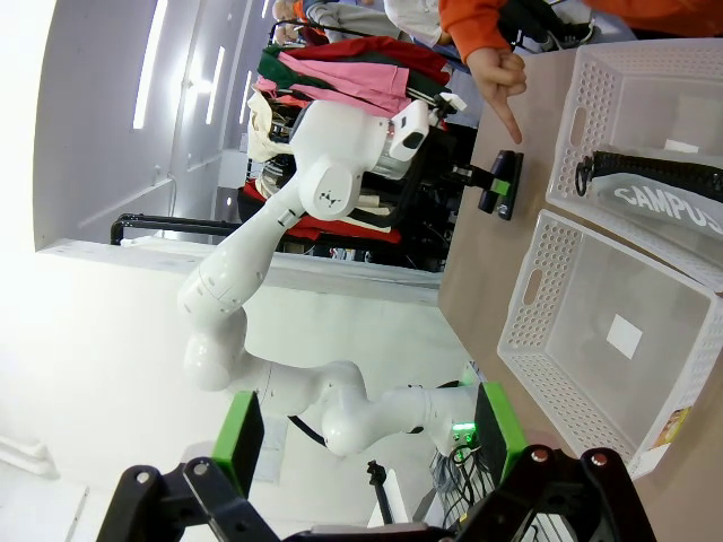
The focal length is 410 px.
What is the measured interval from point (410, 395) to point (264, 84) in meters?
1.51

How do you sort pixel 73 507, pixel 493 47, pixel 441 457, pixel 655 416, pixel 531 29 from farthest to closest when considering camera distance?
pixel 73 507 > pixel 531 29 > pixel 441 457 > pixel 493 47 > pixel 655 416

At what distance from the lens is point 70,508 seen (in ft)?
6.46

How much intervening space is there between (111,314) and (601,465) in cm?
212.5

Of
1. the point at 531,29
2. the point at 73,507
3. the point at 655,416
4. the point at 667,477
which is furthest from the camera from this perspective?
the point at 73,507

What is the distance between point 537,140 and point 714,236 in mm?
396

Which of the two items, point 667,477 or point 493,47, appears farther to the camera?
point 493,47

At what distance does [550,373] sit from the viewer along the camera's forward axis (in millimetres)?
504

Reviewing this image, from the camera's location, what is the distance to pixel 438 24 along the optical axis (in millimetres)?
1661

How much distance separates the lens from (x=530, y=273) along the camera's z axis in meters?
0.52

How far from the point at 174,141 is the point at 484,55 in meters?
3.69

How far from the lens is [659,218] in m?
0.36

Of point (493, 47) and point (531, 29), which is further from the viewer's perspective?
point (531, 29)

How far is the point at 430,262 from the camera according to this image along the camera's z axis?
2807 millimetres

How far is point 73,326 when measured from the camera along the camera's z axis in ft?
5.75

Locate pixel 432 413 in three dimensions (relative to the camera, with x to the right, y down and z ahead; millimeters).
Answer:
(160, 312, 902)

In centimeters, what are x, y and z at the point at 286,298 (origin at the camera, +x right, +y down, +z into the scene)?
(-35.1, 9.2, 186.0)

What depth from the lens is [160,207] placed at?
346.8cm

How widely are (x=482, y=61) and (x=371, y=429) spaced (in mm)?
729

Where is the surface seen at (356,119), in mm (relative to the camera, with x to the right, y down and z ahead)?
(-9, -225, 548)

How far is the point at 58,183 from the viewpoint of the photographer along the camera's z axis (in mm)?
1871

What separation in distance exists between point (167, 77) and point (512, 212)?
3427 mm

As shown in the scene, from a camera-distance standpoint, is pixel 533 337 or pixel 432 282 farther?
pixel 432 282
